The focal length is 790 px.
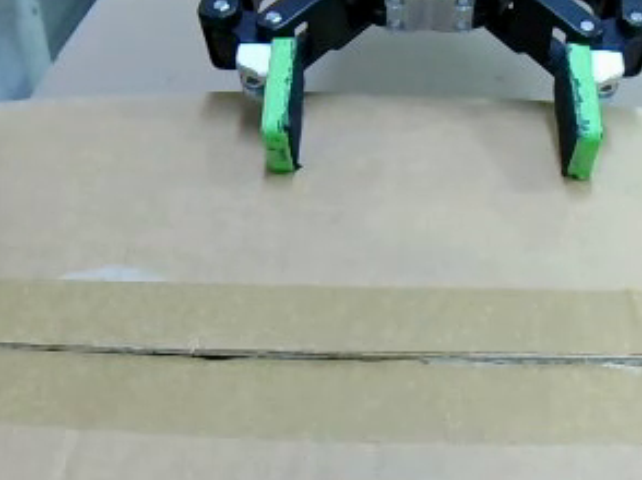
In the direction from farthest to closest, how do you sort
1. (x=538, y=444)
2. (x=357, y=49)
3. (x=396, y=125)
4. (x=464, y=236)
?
1. (x=357, y=49)
2. (x=396, y=125)
3. (x=464, y=236)
4. (x=538, y=444)

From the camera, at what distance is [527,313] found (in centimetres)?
18.0

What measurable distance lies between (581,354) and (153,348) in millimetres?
98

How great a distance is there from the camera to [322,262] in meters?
0.202

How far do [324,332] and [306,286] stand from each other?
0.059 feet

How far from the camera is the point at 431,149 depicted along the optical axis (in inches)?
9.57

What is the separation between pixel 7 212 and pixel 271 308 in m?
0.098

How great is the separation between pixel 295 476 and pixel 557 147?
0.143m

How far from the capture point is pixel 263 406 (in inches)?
6.51

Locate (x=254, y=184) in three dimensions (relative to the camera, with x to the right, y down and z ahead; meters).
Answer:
(-0.020, -0.017, 0.235)

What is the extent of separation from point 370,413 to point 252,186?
0.310ft

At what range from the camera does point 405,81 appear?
1.587 feet

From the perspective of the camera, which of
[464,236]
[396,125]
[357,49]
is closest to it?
[464,236]

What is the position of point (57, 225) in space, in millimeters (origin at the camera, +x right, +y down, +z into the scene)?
(-78, -6, 226)

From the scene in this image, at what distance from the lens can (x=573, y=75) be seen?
229 millimetres

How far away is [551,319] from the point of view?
7.02 inches

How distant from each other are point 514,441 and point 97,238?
131 millimetres

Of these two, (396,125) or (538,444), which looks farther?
(396,125)

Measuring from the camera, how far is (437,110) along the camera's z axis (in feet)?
0.851

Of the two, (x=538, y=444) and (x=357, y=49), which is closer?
(x=538, y=444)

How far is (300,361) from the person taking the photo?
6.88 inches

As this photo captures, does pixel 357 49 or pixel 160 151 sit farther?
pixel 357 49

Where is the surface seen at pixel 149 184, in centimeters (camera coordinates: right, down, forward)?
(-5.2, -1.8, 23.8)
